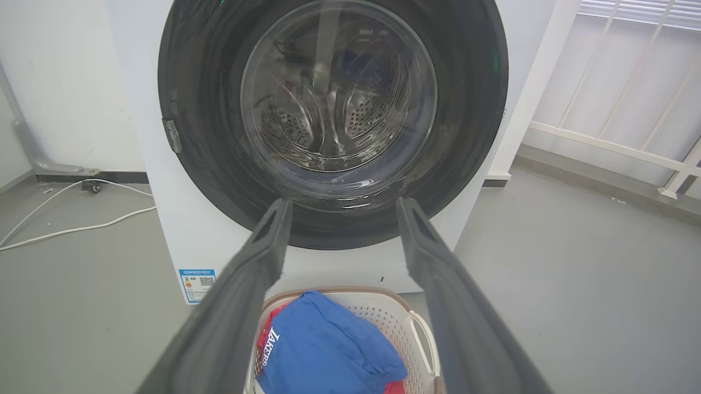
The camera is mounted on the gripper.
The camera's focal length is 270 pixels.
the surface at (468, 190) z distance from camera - 53.8 cm
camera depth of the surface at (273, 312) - 49.8 cm
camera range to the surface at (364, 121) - 47.8 cm
